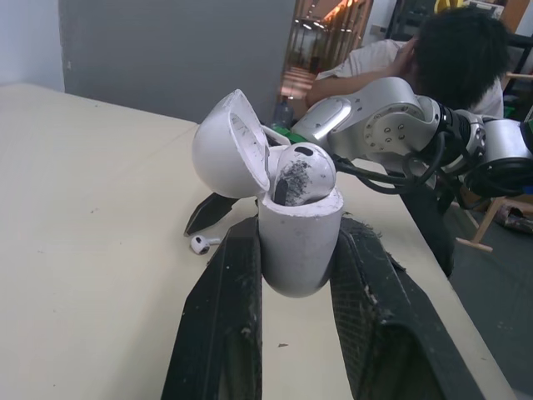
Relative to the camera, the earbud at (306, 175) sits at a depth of 7.4cm.
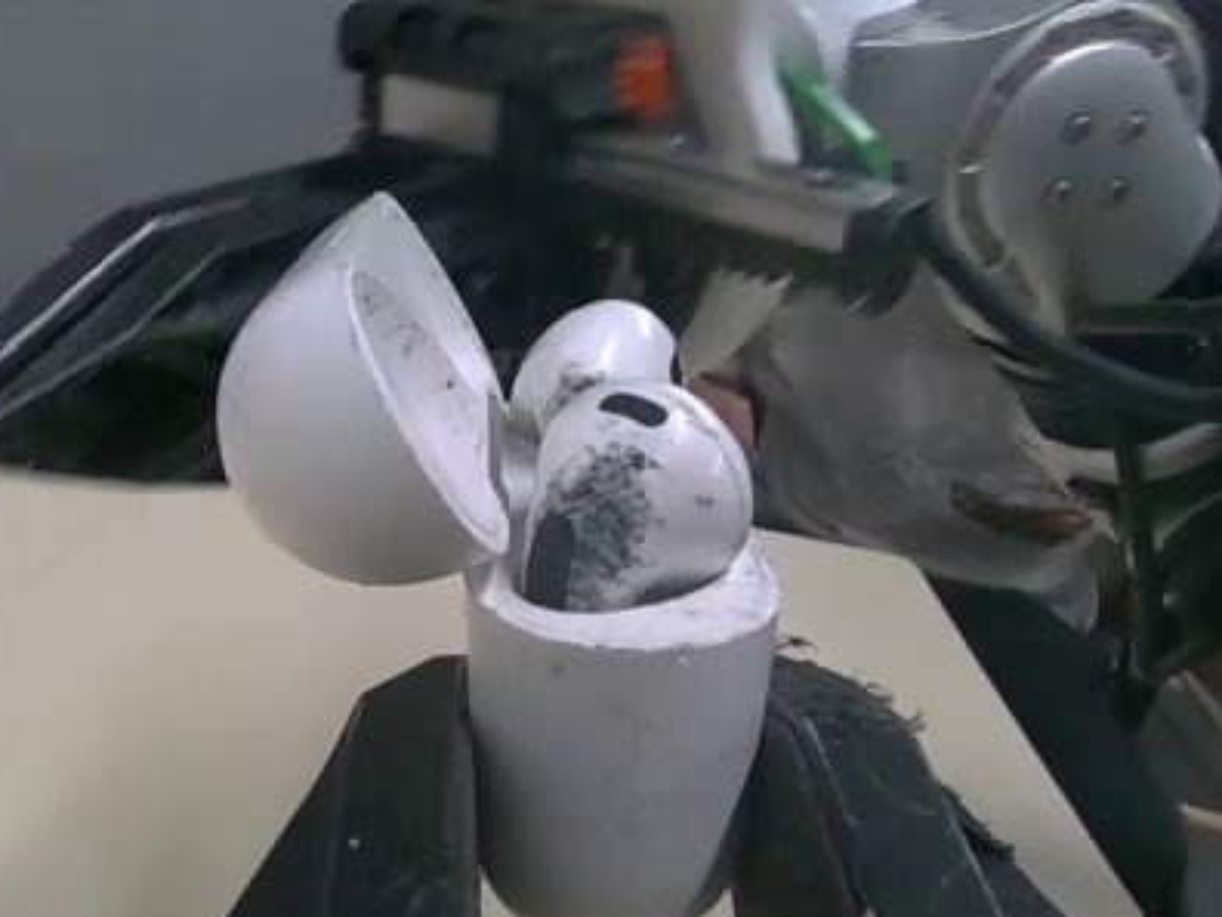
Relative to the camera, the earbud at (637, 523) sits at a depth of 7.4cm.
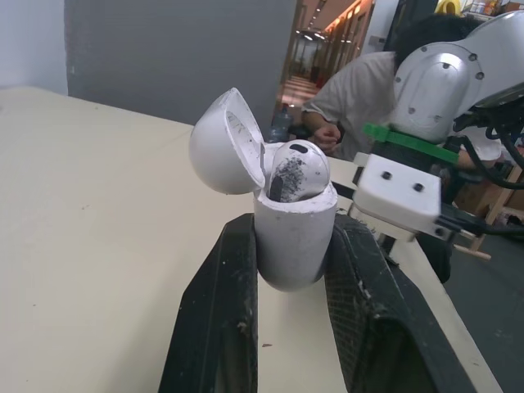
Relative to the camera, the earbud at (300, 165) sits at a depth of 7.2cm.
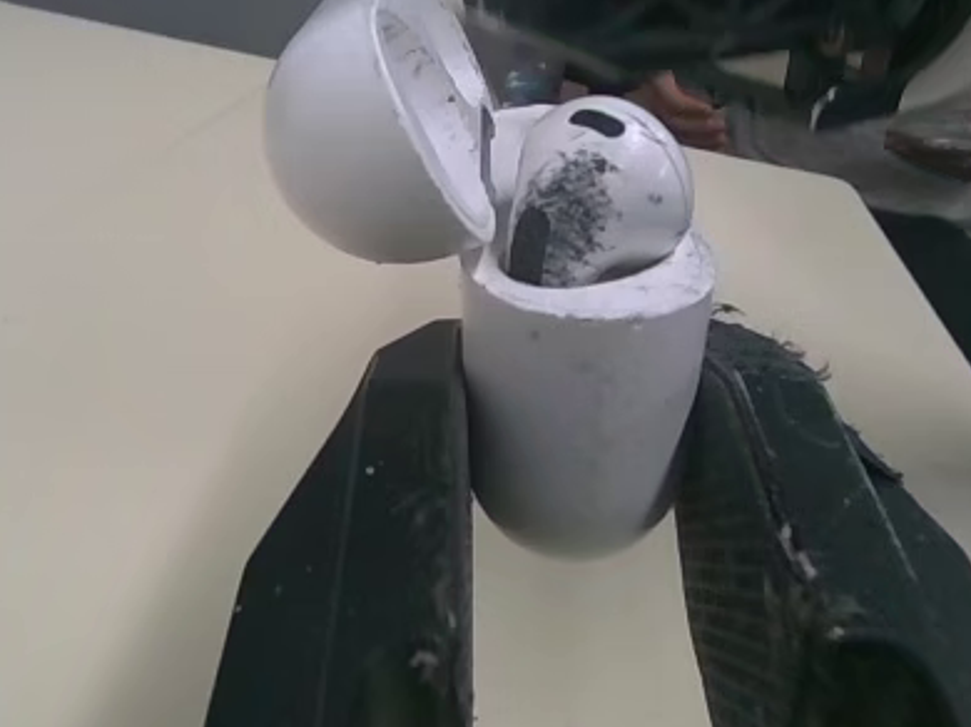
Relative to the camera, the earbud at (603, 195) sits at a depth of 7.4cm.
